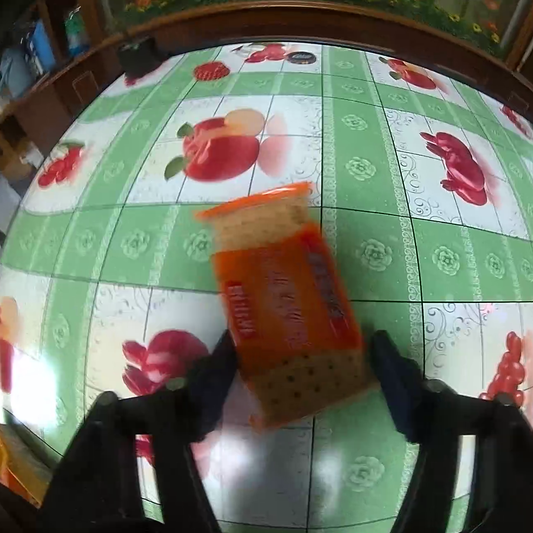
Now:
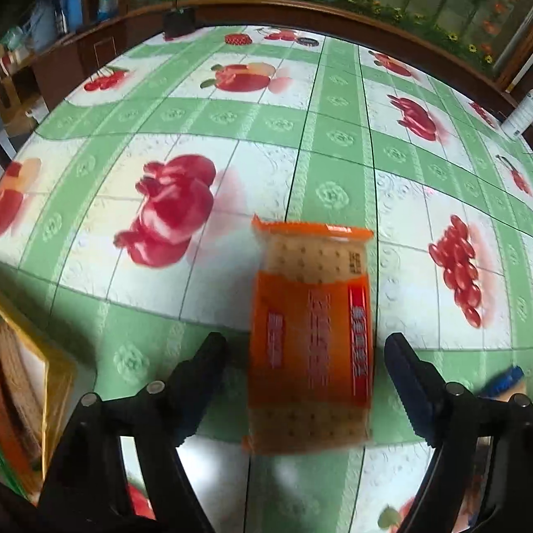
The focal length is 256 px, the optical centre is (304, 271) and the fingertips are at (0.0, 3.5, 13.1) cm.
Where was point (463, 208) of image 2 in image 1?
[519, 312]
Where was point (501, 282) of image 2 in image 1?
out of view
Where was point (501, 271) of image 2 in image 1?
out of view
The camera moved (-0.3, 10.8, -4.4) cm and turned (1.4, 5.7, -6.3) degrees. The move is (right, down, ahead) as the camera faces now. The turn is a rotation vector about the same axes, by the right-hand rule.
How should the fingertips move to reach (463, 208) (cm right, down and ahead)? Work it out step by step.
In image 1: (519, 312)
Lens distortion: too large to triangulate
Depth ≈ 19.5 cm
Right of the camera ≈ 14.4 cm
Down from the camera ≈ -5.8 cm
From the fingertips = (right, down, depth) − fingertips = (14.4, -5.8, 19.5) − (0.0, 3.5, 13.1) = (14.4, -9.3, 6.4) cm
Between the fingers? no
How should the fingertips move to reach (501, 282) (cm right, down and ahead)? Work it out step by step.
In image 1: out of view, so can't triangulate
Depth ≈ 17.5 cm
Right of the camera ≈ 17.3 cm
Down from the camera ≈ 1.0 cm
From the fingertips = (right, down, depth) − fingertips = (17.3, 1.0, 17.5) − (0.0, 3.5, 13.1) = (17.3, -2.5, 4.4) cm
Between the fingers? no
